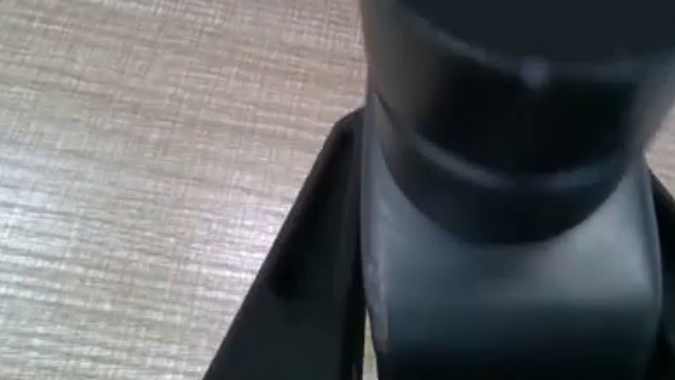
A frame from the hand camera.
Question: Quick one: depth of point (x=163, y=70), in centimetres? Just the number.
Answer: 19.7

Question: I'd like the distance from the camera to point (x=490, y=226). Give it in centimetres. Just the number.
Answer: 6.5

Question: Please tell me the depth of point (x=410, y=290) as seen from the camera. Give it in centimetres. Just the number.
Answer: 7.2

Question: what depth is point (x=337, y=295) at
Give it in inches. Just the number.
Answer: 3.2

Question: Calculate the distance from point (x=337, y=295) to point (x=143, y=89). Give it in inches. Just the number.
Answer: 5.4

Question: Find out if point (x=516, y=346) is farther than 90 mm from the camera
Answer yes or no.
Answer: no

